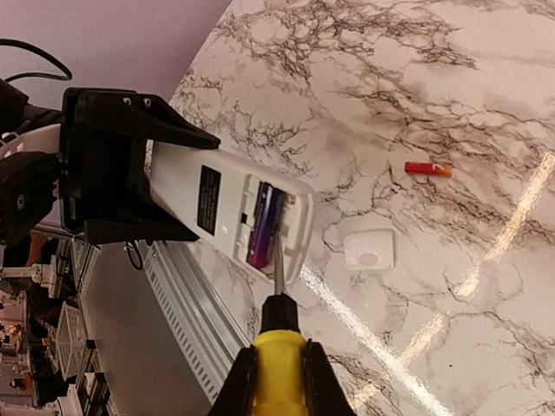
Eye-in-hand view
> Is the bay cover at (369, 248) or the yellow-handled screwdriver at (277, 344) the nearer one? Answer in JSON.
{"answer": "yellow-handled screwdriver"}
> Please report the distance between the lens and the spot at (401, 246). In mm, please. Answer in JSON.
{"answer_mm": 249}
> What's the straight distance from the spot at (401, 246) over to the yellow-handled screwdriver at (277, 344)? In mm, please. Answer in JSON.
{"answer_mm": 197}
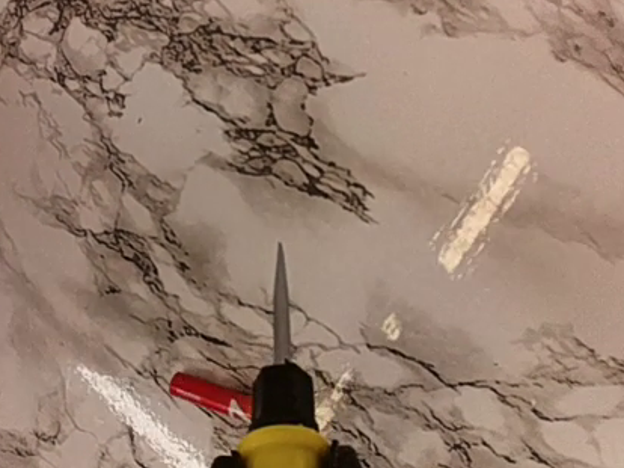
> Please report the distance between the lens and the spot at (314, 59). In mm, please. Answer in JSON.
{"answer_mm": 206}
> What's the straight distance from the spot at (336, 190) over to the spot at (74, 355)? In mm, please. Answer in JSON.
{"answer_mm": 139}
